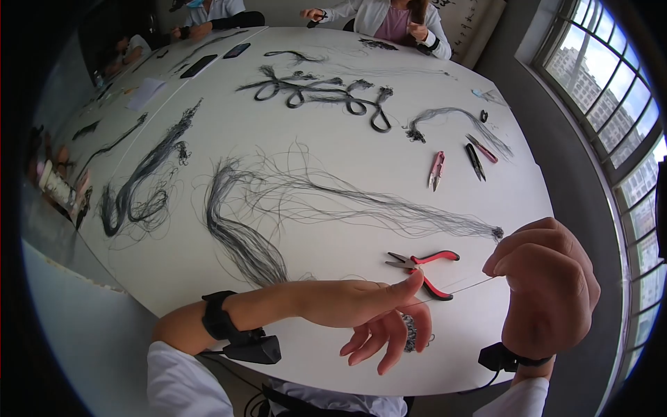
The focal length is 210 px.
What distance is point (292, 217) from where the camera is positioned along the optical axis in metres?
0.310

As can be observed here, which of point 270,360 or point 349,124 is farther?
point 349,124

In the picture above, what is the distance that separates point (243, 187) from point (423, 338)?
324mm

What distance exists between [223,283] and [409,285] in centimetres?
25.1

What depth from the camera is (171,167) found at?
0.315 meters

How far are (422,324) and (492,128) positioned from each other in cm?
64.4

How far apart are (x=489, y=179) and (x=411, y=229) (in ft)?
0.833

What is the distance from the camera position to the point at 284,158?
1.161 ft

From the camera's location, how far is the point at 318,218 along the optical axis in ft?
1.030

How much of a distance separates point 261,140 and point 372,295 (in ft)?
1.132

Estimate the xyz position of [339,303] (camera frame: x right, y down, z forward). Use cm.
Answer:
(-0.6, 6.7, 14.4)

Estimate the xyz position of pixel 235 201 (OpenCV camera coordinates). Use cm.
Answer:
(-17.8, -1.5, 30.8)

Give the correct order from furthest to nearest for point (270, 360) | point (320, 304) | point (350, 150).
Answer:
point (350, 150), point (270, 360), point (320, 304)

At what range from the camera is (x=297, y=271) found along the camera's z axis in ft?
0.908

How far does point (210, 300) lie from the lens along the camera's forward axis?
16.7 cm

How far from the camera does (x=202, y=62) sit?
1.731ft

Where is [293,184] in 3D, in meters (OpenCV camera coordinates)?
(-0.086, -0.042, 0.333)

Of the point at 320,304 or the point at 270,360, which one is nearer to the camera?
the point at 320,304

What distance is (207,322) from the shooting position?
6.13 inches

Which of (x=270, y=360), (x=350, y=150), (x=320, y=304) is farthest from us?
(x=350, y=150)

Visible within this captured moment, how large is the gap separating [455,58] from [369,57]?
1.235 m

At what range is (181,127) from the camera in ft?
1.170
